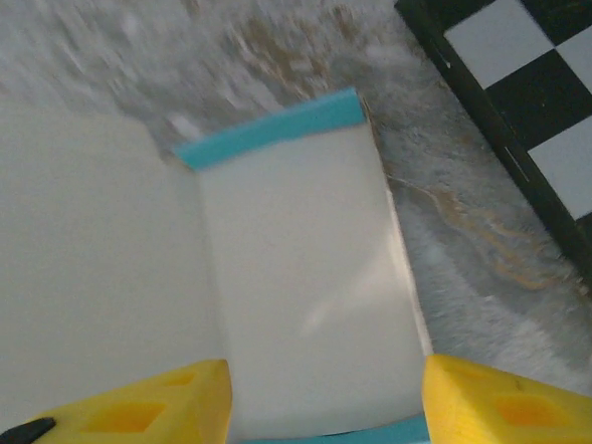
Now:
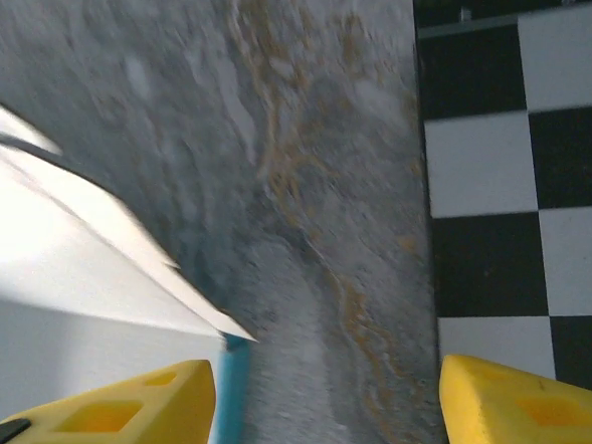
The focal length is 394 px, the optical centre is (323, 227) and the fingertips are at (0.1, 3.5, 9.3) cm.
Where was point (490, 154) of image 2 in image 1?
[501, 29]
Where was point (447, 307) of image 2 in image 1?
[529, 142]
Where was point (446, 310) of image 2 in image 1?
[530, 144]
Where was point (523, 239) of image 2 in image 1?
[555, 69]
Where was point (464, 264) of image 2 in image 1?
[523, 107]
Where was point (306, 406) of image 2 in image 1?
[452, 298]
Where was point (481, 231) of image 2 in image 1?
[523, 80]
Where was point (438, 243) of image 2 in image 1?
[496, 104]
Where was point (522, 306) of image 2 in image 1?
[579, 113]
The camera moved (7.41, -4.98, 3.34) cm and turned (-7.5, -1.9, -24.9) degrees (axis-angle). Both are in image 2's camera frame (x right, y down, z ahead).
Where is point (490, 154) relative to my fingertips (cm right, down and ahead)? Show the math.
In image 1: (501, 29)
Lens distortion: small
Without the rotation = (501, 29) rotated by (7.5, 1.9, 24.9) degrees = (613, 64)
Parallax in x = 613 - 490 = 123 px
Pixels from centre = 613 - 323 = 290 px
Depth = (focal length · move right - pixels from centre · move ahead) / parallax = (394 · 7.41 - 290 · 3.34) / 123 = (2919.54 - 968.6) / 123 = 1950.94 / 123 = 15.9 cm
Right of the camera = (x - centre x) · depth / focal length = (490 - 323) · 15.9 / 394 = 6.7 cm
Down from the camera = (y - centre y) · depth / focal length = (154 - 227) · 15.9 / 394 = -2.9 cm
From the fingertips = (right, down, depth) - fingertips = (6.7, -2.9, 15.9) - (0.1, 3.5, 9.3) = (6.6, -6.4, 6.6) cm
Between the fingers? no
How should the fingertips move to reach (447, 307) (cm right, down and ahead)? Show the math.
In image 1: (529, 142)
Lens distortion: small
Without the rotation = (529, 142) rotated by (7.5, 1.9, 24.9) degrees = (579, 189)
Parallax in x = 579 - 447 = 132 px
Pixels from centre = 579 - 323 = 256 px
Depth = (focal length · move right - pixels from centre · move ahead) / parallax = (394 · 7.41 - 256 · 3.34) / 132 = (2919.54 - 855.04) / 132 = 2064.5 / 132 = 15.6 cm
Right of the camera = (x - centre x) · depth / focal length = (447 - 323) · 15.6 / 394 = 4.9 cm
Down from the camera = (y - centre y) · depth / focal length = (307 - 227) · 15.6 / 394 = 3.2 cm
From the fingertips = (right, down, depth) - fingertips = (4.9, 3.2, 15.6) - (0.1, 3.5, 9.3) = (4.8, -0.3, 6.3) cm
Between the fingers? no
